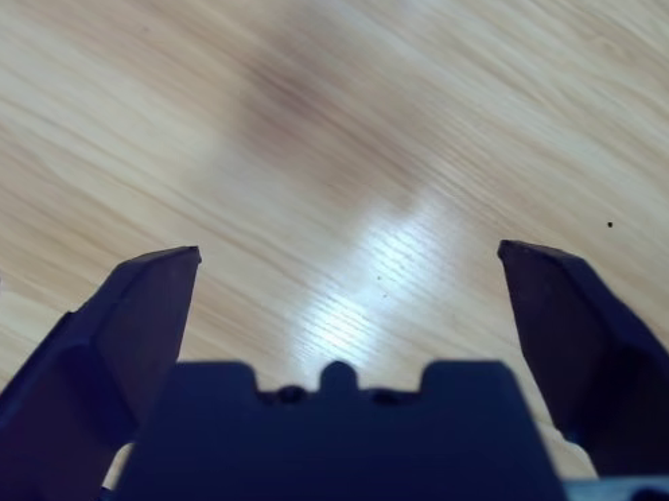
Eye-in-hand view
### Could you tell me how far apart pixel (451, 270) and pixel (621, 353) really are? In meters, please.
0.16 m

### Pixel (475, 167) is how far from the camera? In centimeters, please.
22 cm

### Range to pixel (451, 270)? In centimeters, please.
23 cm

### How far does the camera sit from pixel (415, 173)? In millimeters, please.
220 mm

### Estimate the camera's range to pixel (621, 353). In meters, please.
0.07 m

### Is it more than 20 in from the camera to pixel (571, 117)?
no

